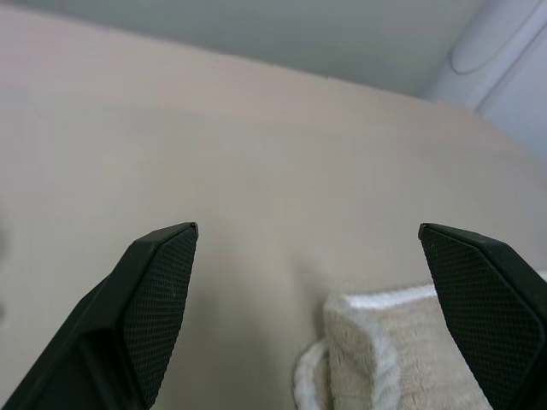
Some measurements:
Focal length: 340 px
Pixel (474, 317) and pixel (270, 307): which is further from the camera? pixel (270, 307)
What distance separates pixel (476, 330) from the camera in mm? 75
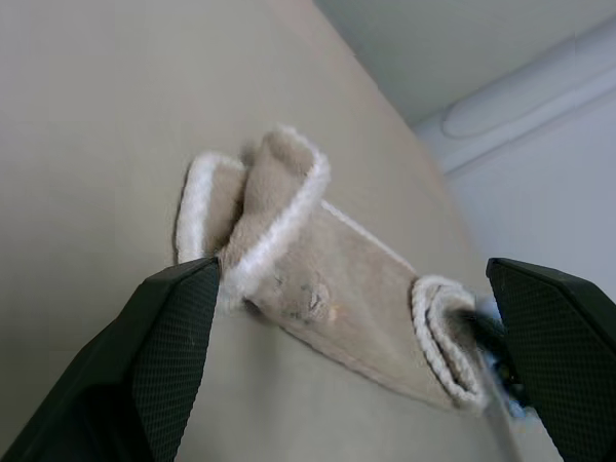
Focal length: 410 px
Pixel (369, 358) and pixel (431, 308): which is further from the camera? pixel (431, 308)
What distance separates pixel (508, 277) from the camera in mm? 95
